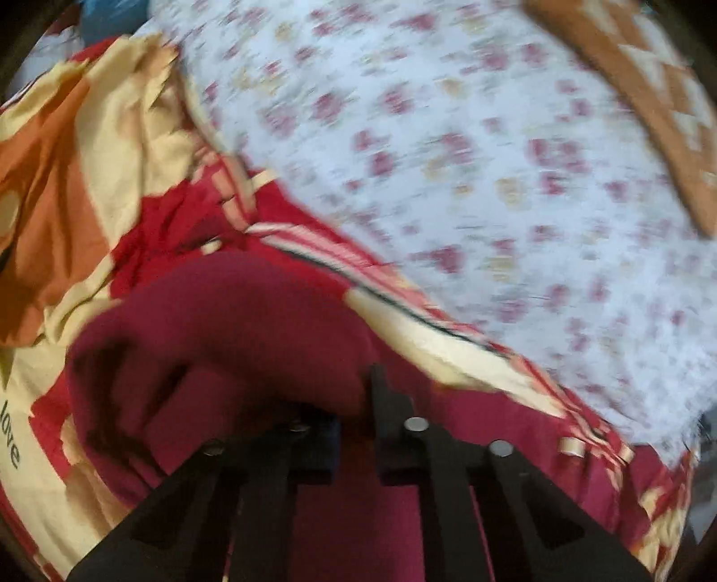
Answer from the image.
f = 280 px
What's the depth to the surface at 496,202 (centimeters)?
19.6

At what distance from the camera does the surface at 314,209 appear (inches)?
8.9

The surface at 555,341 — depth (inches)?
8.9

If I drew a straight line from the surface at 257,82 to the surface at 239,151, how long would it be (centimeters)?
7.1

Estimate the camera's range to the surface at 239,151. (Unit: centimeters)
21.2

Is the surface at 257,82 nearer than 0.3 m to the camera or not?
Yes.

